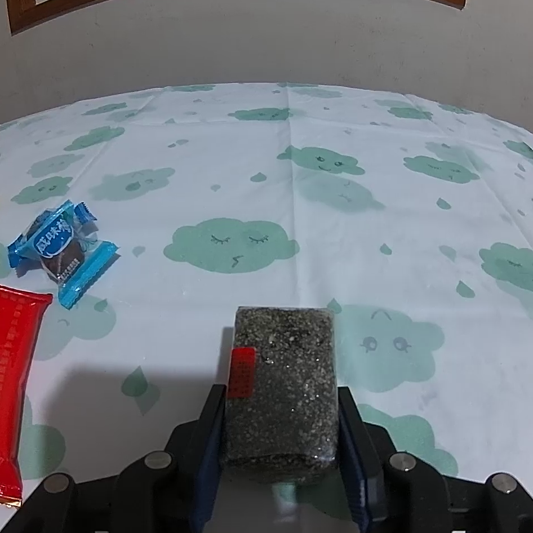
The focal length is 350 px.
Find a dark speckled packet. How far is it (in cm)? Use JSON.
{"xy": [283, 429], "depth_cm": 9.5}
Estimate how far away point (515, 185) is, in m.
0.257
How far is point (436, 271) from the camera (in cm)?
17.6
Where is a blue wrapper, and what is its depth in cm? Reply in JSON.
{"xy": [70, 253], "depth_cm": 15.3}
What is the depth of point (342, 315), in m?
0.156
